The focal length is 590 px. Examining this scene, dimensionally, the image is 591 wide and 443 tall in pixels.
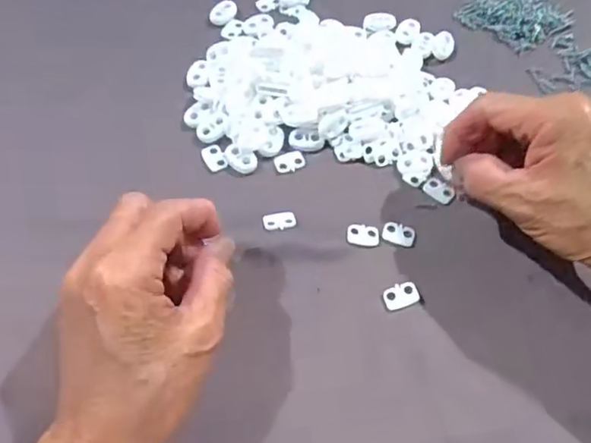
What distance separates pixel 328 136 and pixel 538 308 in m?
0.158

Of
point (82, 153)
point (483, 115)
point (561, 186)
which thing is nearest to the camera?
point (561, 186)

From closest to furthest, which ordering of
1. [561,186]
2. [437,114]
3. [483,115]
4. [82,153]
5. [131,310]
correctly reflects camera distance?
[131,310], [561,186], [483,115], [437,114], [82,153]

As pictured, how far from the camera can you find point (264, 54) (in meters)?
0.385

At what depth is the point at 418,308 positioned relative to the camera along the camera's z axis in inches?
12.86

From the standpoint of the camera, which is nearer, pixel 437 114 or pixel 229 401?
pixel 229 401

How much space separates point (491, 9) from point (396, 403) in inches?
11.45

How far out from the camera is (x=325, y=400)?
0.306 meters

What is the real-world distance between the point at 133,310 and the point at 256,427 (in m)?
0.096

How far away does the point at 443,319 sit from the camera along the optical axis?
1.064ft

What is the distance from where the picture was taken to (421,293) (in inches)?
13.08

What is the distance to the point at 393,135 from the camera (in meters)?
0.375

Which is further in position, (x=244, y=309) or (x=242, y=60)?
(x=242, y=60)

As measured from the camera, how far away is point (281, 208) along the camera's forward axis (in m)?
0.352

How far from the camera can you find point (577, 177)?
27.5 cm

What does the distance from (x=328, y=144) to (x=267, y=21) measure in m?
0.110

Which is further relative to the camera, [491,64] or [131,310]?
[491,64]

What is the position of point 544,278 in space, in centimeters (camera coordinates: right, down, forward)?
(14.0, 3.2, 33.4)

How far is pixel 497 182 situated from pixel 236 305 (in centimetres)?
15.1

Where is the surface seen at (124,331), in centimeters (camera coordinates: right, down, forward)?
(-7.1, 4.6, 24.6)

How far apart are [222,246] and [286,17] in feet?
0.642

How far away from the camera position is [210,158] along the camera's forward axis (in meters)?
0.370

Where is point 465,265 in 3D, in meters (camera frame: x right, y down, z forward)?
(0.098, 0.025, 0.341)
